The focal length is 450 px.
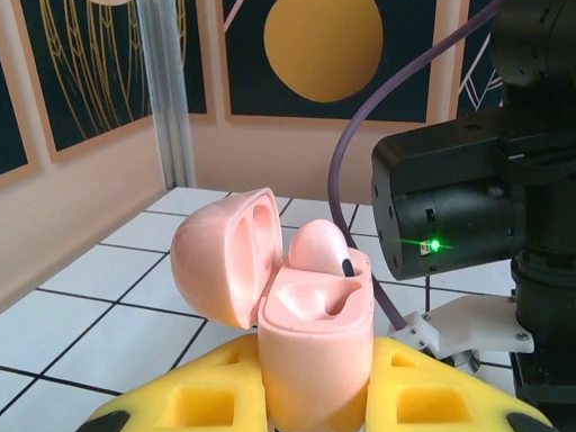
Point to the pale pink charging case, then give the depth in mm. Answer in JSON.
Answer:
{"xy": [312, 352], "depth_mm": 72}

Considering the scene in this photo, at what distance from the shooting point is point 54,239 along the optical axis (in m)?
0.552

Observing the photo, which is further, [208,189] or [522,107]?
[208,189]

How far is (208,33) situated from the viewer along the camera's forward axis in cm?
68.0

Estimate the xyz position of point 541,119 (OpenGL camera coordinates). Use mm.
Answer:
(115, 44, -196)

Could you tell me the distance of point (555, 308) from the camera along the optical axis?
22.0 cm

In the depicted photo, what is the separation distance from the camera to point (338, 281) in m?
0.086

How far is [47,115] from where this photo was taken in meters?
0.523

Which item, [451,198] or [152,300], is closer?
[451,198]

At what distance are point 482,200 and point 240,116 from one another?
22.55 inches

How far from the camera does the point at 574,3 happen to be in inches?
6.42

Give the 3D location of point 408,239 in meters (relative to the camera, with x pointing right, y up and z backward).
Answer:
(0.054, -0.010, -0.198)

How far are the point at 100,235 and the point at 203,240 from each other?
0.602m

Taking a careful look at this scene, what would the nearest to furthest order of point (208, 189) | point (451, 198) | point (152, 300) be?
1. point (451, 198)
2. point (152, 300)
3. point (208, 189)

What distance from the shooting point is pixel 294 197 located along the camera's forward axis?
29.49 inches

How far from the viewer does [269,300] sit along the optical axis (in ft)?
0.272

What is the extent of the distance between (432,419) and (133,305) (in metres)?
0.418

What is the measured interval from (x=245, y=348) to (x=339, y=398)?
0.020 metres
